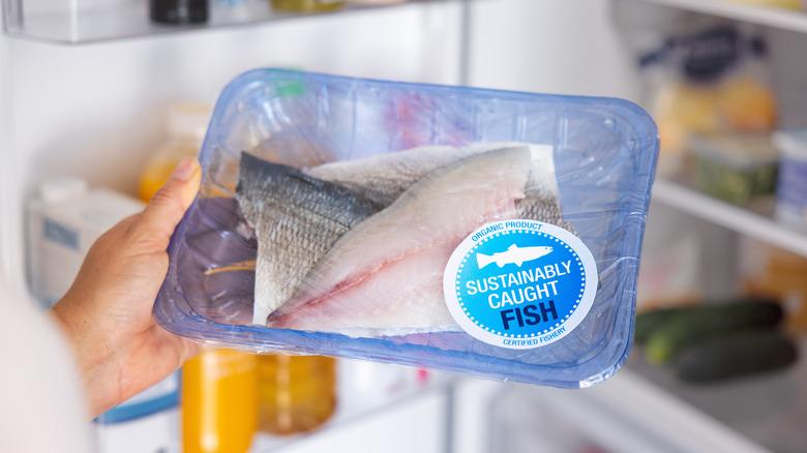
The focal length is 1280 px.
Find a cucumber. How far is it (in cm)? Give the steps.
Pixel: (687, 310)
Endpoints: (636, 326), (777, 300)
Apparent size = √((777 − 636)² + (326 − 300)²) = 143 px
Real size ≈ 11.8 cm
Distance from the camera = focal length × real size / apparent size = 1280 × 11.8 / 143 = 105.6 cm
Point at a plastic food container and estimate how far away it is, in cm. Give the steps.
Pixel: (402, 123)
Endpoints: (191, 206), (643, 218)
Apparent size = √((643 − 191)² + (218 − 206)²) = 452 px
Real size ≈ 25.1 cm
Distance from the camera = focal length × real size / apparent size = 1280 × 25.1 / 452 = 71.1 cm
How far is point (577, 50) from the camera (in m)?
1.029
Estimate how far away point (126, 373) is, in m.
0.727
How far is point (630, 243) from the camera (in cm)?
66.9
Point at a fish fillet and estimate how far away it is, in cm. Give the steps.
Pixel: (407, 250)
Endpoints: (297, 329), (529, 151)
Apparent size = √((529 − 297)² + (329 − 151)²) = 292 px
Real size ≈ 15.3 cm
Distance from the camera = focal length × real size / apparent size = 1280 × 15.3 / 292 = 67.1 cm
